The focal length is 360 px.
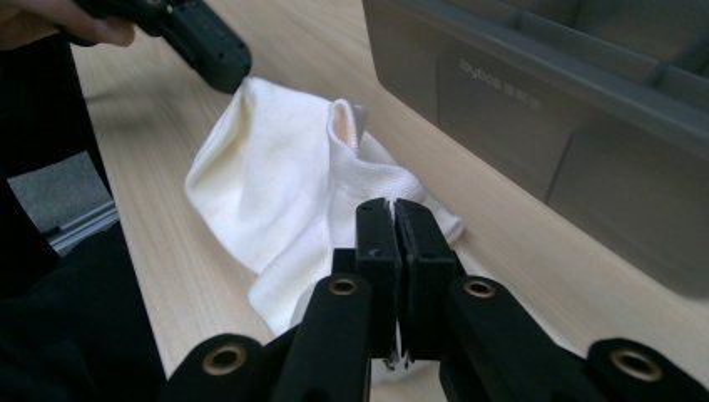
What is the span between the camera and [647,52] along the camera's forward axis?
20.7 cm

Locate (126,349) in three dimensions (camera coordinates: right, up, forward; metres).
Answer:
(-0.158, -0.103, 0.250)

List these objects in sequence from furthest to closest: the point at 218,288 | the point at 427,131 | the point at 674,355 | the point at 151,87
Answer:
the point at 151,87
the point at 427,131
the point at 218,288
the point at 674,355

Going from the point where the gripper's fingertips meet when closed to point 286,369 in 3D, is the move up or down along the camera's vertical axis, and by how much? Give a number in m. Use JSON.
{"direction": "down", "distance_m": 0.017}

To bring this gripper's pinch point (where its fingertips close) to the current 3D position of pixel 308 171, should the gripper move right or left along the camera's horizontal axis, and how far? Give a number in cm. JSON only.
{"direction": "left", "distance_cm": 2.9}

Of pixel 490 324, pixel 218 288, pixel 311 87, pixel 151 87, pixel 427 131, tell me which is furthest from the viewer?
pixel 151 87

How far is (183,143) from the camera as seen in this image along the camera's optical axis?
25.3 centimetres

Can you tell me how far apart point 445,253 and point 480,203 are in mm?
121

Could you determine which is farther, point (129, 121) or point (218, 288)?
point (129, 121)

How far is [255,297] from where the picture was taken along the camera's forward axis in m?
0.136

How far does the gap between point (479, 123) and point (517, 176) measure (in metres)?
0.033

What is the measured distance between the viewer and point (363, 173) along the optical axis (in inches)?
4.29

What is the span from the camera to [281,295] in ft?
0.431

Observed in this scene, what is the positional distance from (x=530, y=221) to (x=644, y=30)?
134 mm

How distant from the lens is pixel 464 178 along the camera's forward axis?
0.643 ft

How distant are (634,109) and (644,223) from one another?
0.054m

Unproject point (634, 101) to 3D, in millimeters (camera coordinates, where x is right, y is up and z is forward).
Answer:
(81, 29, 104)

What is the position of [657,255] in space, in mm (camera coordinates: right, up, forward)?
(118, -21, 140)

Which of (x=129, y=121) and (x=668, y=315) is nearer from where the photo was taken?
(x=668, y=315)

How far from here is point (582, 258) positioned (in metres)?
0.160

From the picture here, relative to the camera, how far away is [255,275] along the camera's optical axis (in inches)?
7.18

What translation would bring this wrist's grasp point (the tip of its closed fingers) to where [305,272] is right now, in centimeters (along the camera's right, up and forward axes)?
(-2.6, -1.8, 1.4)

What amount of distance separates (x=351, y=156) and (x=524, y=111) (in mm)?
86

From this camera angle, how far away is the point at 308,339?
5.6 centimetres

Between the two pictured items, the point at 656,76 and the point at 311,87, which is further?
the point at 311,87

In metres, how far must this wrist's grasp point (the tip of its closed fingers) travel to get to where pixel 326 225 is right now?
0.021

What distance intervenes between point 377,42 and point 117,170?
0.193m
